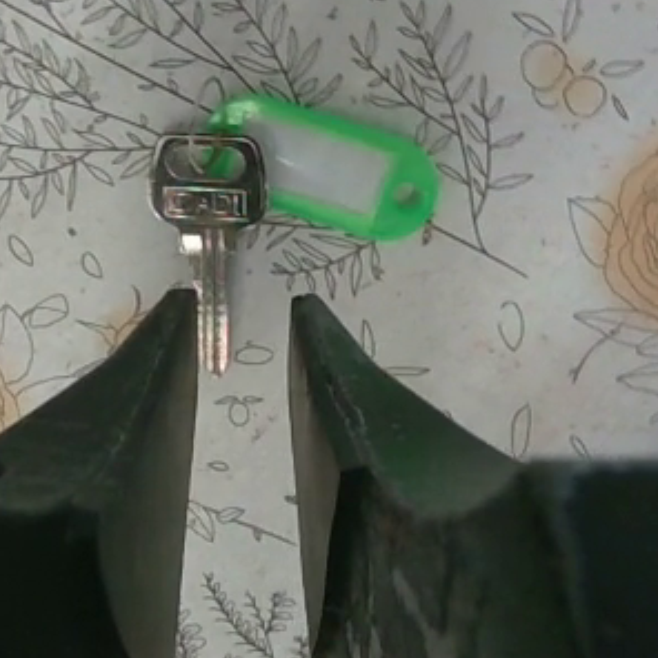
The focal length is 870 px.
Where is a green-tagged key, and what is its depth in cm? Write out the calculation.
Location: (343, 174)
Edge pixels: (306, 218), (337, 116)
Apparent size = √((337 − 306)² + (218 − 116)²) = 107 px
Real size ≈ 2.2 cm
Distance from the camera = focal length × real size ÷ apparent size = 870 × 2.2 ÷ 107 = 17.9 cm
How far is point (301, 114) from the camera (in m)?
0.17
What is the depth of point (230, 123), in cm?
17.6
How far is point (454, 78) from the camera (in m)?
0.17
